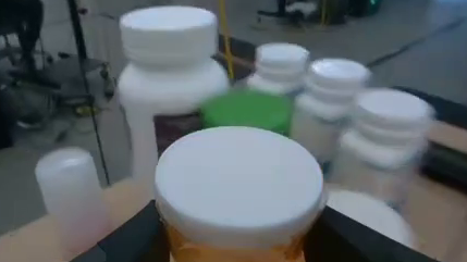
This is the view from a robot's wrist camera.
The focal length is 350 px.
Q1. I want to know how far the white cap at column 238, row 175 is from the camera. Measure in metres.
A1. 0.093 m

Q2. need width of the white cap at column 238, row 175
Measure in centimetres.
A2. 4.3 cm

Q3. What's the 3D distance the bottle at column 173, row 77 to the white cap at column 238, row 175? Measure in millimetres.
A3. 108 mm

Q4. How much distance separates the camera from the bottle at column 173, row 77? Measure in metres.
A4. 0.188 m

